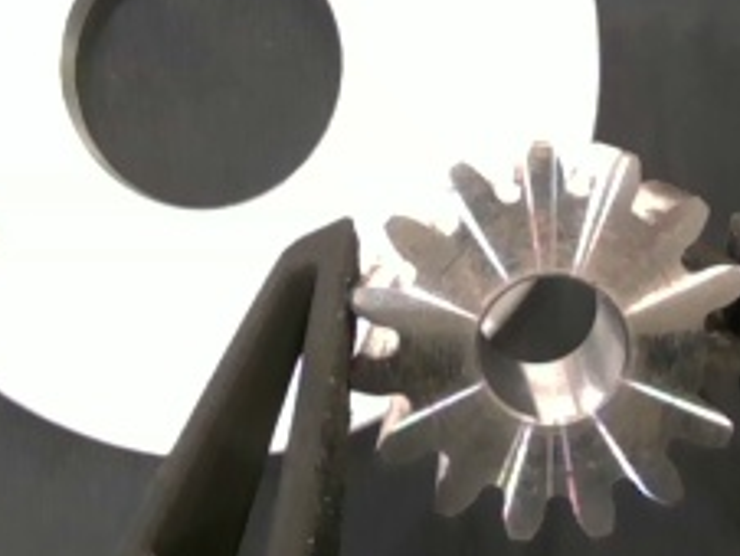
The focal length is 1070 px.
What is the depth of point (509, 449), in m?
0.111
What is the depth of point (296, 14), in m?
0.192
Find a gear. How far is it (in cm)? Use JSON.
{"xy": [551, 420], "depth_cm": 11.0}
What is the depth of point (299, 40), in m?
0.192
